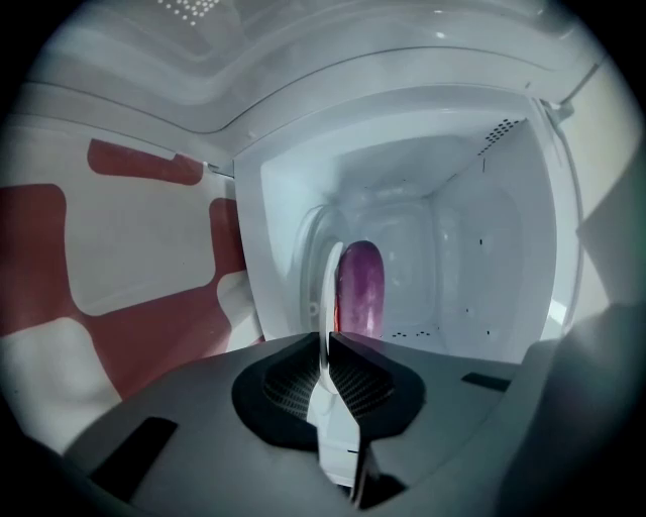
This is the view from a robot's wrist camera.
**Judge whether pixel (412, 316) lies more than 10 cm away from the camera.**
yes

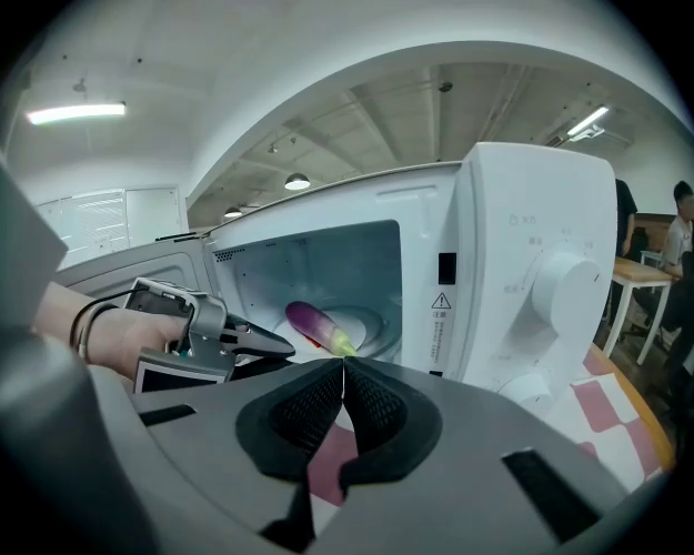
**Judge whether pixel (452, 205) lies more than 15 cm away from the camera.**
no

